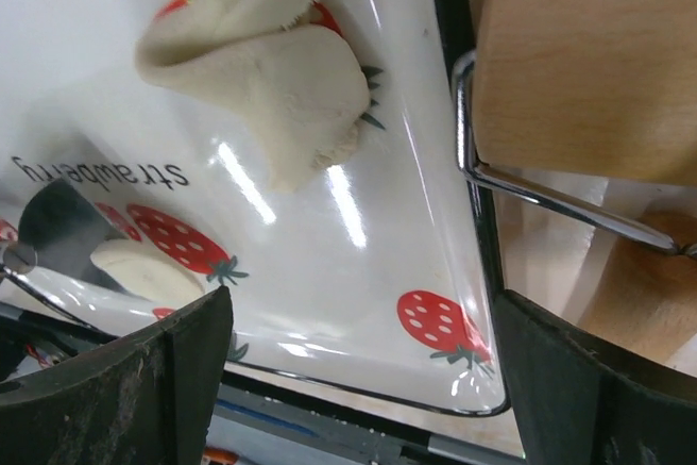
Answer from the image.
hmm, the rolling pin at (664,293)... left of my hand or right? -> right
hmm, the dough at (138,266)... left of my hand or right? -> left
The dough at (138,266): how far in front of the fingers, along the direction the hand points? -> 0.069 m
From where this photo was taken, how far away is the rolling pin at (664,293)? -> 0.110 m
